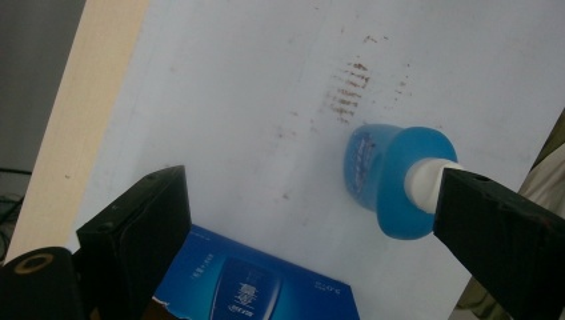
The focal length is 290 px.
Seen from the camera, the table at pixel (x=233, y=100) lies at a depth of 0.355 m.
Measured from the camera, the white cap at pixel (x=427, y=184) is 0.164 m away.
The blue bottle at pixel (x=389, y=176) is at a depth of 0.193 m.
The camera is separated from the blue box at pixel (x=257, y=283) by 0.295 m.
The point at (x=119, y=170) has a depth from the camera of 0.373 m.
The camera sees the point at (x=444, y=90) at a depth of 0.342 m.
